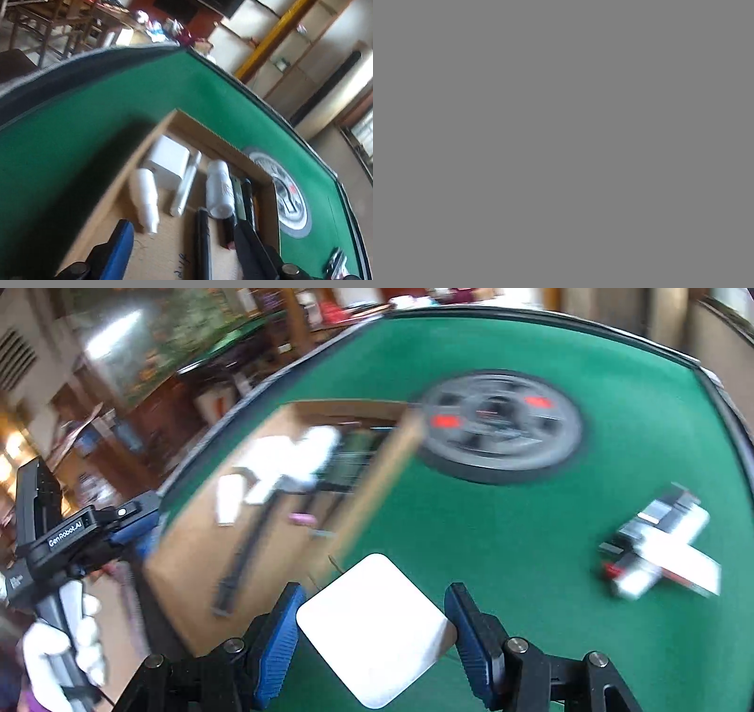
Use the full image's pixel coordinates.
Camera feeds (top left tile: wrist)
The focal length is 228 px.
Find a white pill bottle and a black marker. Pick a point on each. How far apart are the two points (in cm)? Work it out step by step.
White pill bottle: at (218, 189), depth: about 27.1 cm
Black marker: at (203, 273), depth: about 20.4 cm
Offset in the image plane: about 8.1 cm
Depth offset = 27.1 - 20.4 = 6.7 cm
Distance = sqrt(offset in the image plane^2 + depth offset^2) = sqrt(8.1^2 + 6.7^2) = 10.5 cm
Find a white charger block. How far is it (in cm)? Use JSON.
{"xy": [169, 162], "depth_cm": 25.7}
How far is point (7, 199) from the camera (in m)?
0.153
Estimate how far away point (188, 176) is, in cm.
28.5
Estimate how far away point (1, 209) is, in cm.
14.5
